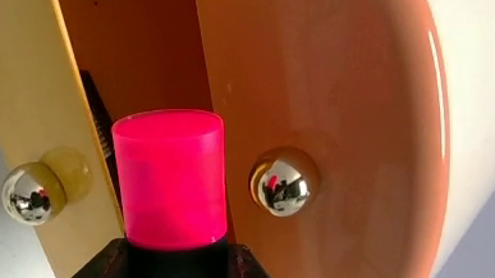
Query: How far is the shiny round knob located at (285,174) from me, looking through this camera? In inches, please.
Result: 6.2 inches.
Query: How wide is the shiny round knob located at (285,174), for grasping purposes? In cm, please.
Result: 2.0 centimetres.
